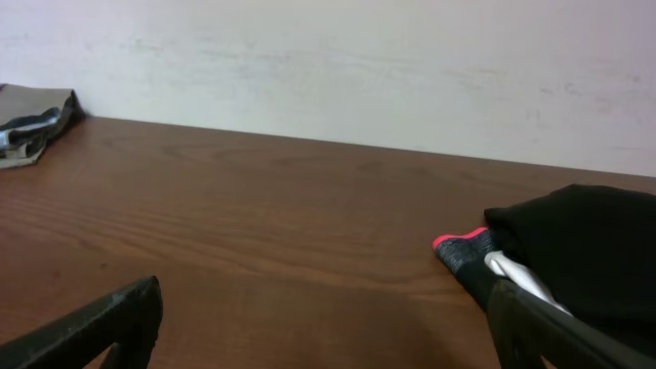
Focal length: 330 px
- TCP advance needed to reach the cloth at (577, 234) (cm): 18.5
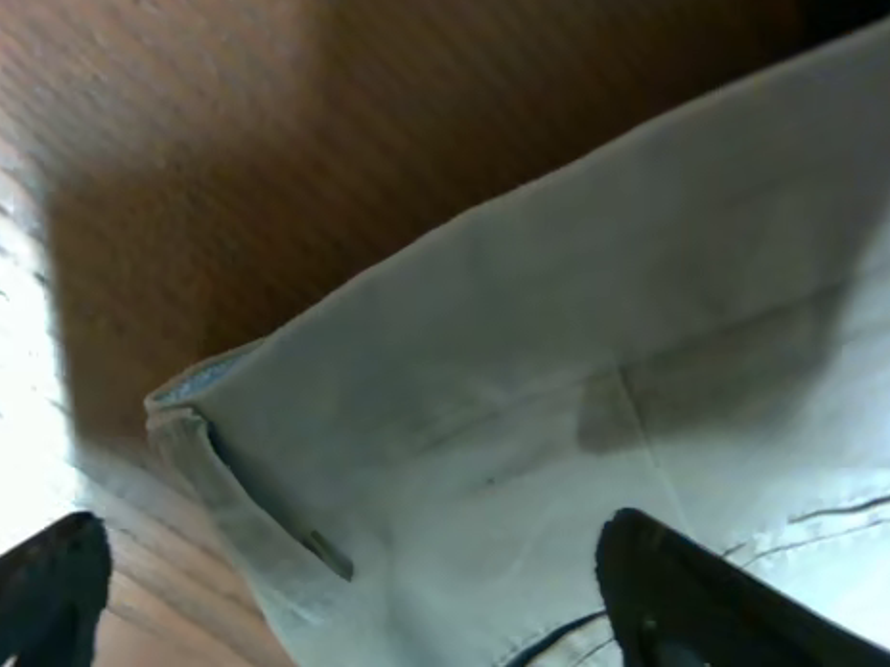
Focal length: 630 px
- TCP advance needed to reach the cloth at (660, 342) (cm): 5.4
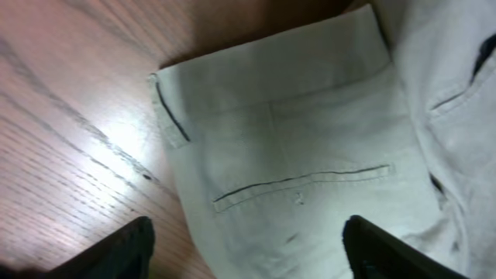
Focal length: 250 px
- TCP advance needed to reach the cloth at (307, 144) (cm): 11.6
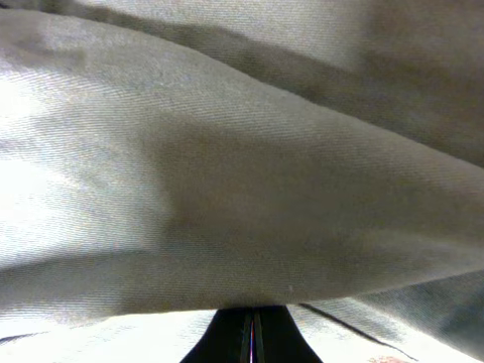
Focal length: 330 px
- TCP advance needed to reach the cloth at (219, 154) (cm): 1.0
